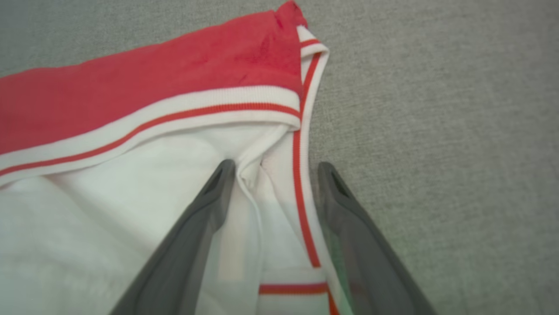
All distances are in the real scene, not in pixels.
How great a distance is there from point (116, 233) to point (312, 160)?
9.9 centimetres

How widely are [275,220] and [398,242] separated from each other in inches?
2.04

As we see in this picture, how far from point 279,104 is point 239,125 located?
0.069ft

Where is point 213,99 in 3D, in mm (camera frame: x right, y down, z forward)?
(-30, -26, 98)

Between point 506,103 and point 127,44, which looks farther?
point 127,44

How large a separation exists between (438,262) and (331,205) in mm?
51

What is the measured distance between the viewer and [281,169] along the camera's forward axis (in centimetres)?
9.9

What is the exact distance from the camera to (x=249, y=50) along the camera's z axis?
10.0 cm

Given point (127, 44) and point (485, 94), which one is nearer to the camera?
point (485, 94)

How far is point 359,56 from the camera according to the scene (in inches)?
4.27

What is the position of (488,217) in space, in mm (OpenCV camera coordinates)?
(87, 26, 85)

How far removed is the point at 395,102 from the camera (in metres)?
0.101

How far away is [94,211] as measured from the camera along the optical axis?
10.3cm

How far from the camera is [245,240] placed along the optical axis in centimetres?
9.3

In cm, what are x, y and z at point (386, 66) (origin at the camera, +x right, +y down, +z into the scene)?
(5.4, -4.4, 10.5)

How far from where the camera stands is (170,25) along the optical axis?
128 mm

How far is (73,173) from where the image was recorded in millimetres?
109

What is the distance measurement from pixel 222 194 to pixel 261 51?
0.068 meters

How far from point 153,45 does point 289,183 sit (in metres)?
0.109

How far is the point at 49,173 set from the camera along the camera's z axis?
0.107 m

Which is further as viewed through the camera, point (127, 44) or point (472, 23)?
point (127, 44)
